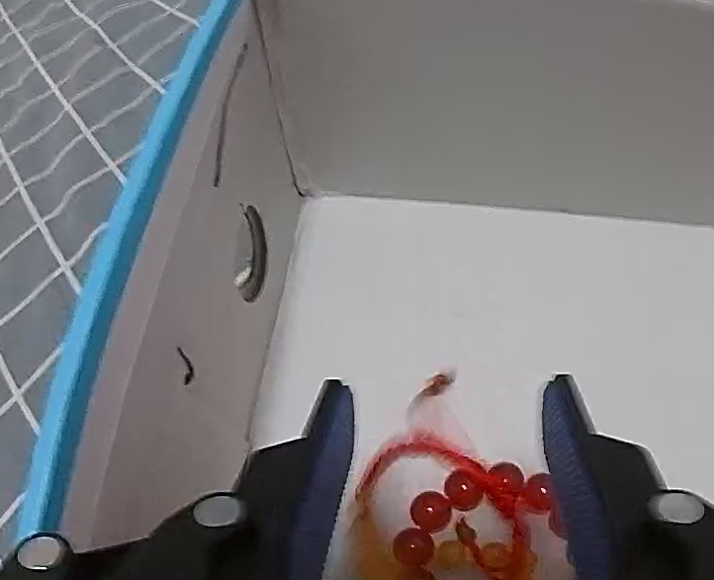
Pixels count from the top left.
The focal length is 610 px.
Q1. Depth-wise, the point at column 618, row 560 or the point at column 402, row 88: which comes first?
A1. The point at column 618, row 560.

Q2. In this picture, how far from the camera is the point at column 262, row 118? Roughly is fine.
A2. Approximately 21 cm.

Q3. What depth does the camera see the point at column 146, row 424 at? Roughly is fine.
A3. Approximately 14 cm.

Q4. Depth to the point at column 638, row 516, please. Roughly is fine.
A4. Approximately 7 cm.

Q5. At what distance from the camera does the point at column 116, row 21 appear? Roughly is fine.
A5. Approximately 38 cm.

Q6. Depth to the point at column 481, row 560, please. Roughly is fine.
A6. Approximately 19 cm.

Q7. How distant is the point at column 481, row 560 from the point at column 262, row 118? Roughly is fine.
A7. Approximately 17 cm.

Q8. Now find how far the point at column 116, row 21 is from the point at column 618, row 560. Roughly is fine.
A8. Approximately 43 cm.

